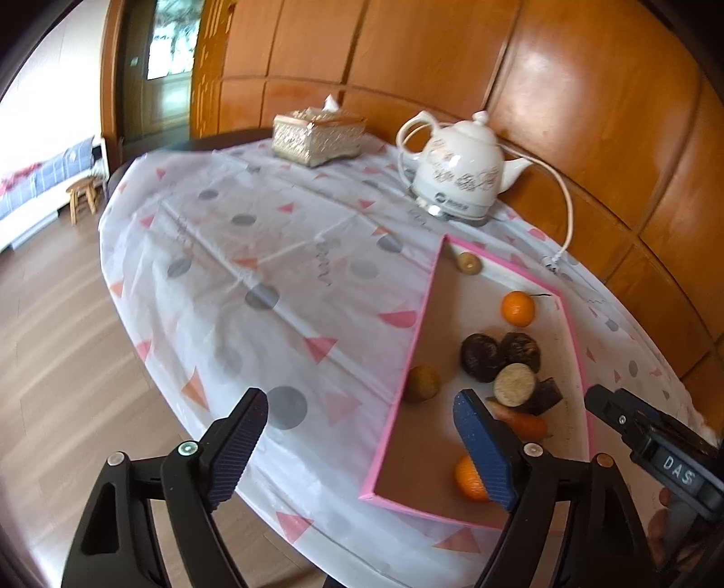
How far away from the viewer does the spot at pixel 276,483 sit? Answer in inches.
6.0
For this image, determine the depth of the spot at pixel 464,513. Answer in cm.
14.0
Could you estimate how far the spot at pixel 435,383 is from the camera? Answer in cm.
18.0
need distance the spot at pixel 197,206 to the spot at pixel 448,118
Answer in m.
0.518
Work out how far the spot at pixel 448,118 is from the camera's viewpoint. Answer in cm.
46.6
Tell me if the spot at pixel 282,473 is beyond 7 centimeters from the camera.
Yep
